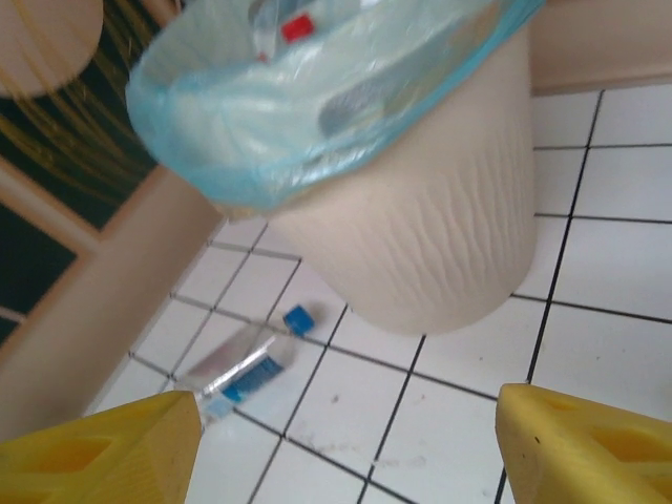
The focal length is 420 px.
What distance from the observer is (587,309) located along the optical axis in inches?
13.88

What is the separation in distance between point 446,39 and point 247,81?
92 millimetres

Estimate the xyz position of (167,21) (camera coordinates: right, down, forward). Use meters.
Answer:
(-0.269, -0.375, 0.656)

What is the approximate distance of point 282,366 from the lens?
44.2 centimetres

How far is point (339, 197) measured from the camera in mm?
240

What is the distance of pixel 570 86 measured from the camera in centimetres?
53.2

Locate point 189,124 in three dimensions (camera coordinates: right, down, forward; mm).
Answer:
(-76, -69, 215)

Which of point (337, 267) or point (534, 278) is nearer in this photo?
point (337, 267)

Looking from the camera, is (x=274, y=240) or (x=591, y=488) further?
(x=274, y=240)

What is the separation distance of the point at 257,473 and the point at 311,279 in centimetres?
22.2

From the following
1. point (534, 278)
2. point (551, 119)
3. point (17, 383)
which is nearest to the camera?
point (534, 278)

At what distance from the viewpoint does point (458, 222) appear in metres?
0.282

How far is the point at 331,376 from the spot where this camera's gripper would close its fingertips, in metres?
0.342

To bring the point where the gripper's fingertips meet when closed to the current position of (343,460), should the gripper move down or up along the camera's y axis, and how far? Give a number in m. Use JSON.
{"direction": "down", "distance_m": 0.146}

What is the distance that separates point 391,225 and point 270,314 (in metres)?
0.289

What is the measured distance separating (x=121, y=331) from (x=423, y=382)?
19.71 inches

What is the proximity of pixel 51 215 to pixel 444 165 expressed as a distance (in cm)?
55.6

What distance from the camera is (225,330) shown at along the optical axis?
0.533m

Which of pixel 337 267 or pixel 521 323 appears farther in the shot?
pixel 521 323

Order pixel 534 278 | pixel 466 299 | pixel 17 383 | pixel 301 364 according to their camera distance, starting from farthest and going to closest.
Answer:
1. pixel 17 383
2. pixel 301 364
3. pixel 534 278
4. pixel 466 299

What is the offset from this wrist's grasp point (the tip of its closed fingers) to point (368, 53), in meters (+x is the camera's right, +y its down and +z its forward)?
(0.012, -0.124, 0.088)

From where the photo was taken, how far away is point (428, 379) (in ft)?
1.235

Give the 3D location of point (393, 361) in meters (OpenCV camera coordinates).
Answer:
(0.056, 0.102, 0.403)

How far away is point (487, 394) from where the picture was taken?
346mm

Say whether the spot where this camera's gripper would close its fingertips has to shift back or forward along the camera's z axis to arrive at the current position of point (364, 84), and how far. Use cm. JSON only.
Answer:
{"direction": "forward", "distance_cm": 9.5}

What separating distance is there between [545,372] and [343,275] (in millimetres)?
183

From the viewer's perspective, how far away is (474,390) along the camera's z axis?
354mm
